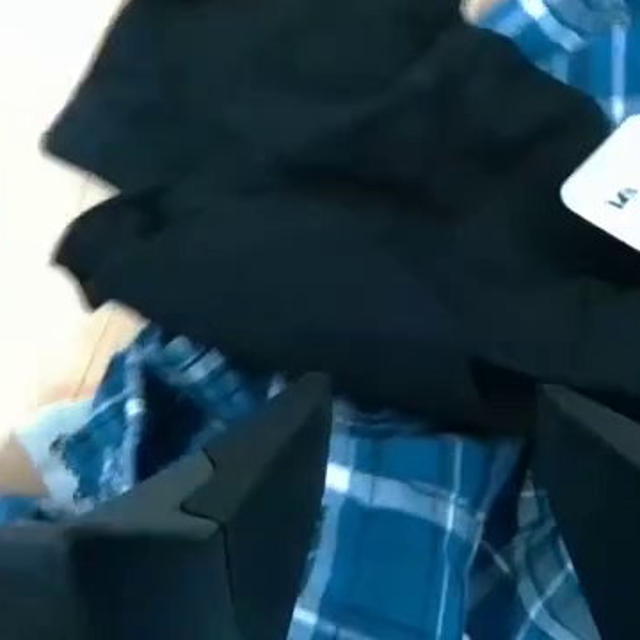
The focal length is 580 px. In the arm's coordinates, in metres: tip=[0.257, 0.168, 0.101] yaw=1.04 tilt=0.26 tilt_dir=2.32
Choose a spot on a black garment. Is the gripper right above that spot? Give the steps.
Black garment: pixel (342, 232)
Going straight down, the gripper lands at: (407, 375)
Gap right in the image ≈ -0.016 m
Gap up in the image ≈ 0.037 m
Image right, in the arm's axes = (cos(yaw), sin(yaw)) = (cos(1.04), sin(1.04)) = (0.506, 0.862)
Image up, in the arm's axes = (-sin(yaw), cos(yaw)) = (-0.862, 0.506)
Move = gap right × image right + gap up × image up = -0.016 × (0.506, 0.862) + 0.037 × (-0.862, 0.506) = (-0.040, 0.005) m
New position = tip + move = (0.257, 0.168) + (-0.040, 0.005) = (0.217, 0.173) m
Length of the move = √((-0.040)² + 0.005²) = 0.040 m
Lined up (within 0.02 m)? 0.040 ≥ 0.02, so no
